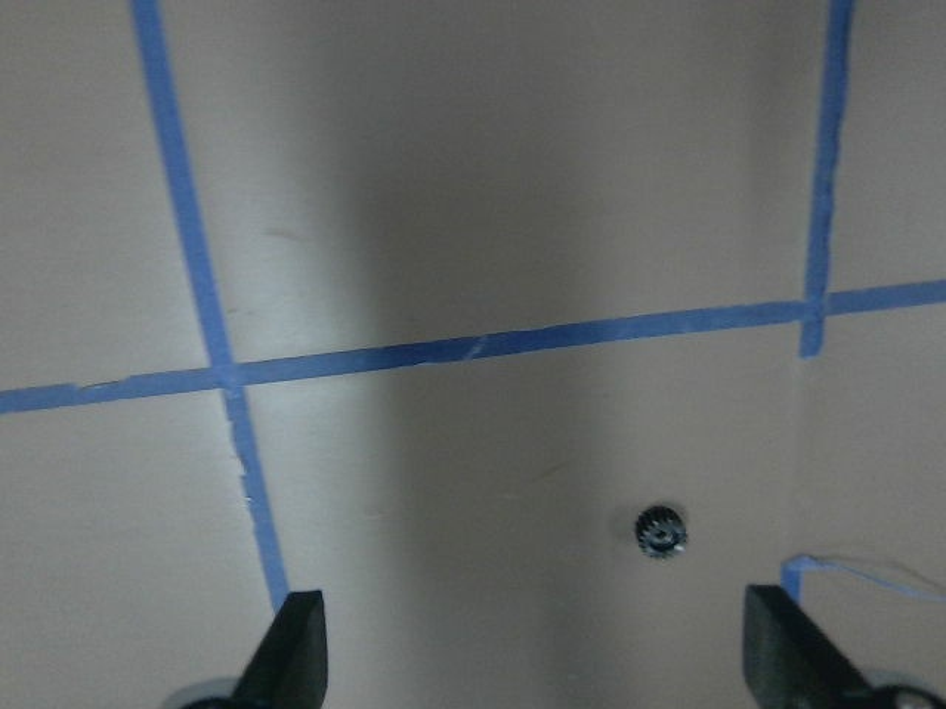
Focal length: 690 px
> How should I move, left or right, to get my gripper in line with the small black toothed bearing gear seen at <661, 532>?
Confirmed: right.
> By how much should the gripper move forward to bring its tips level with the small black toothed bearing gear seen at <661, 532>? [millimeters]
About 149 mm along the axis.
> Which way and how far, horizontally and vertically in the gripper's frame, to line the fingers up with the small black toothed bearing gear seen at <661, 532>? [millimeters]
Go 70 mm to the right and 39 mm down.
